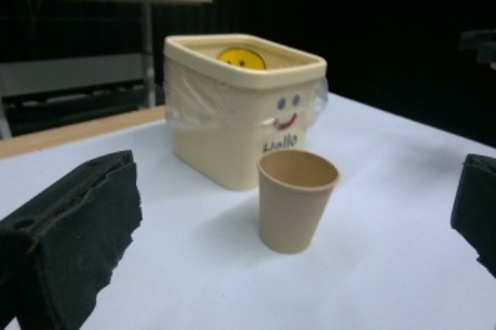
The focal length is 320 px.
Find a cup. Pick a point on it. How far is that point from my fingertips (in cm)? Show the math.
Where the fingertips would meet: at (292, 174), depth ~ 11.4 cm
Cup: at (298, 176), depth ~ 33.2 cm
Ahead = object depth - fingertip depth = 33.2 - 11.4 = 21.8 cm
Right of the fingertips ~ 2.5 cm
Down from the fingertips ~ 1.7 cm
Total distance = sqrt(ahead**2 + right**2 + down**2) = sqrt(21.8**2 + 2.5**2 + 1.7**2) = 22.0 cm
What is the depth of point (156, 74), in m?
2.607
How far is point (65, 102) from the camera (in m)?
2.130
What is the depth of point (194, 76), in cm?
35.7
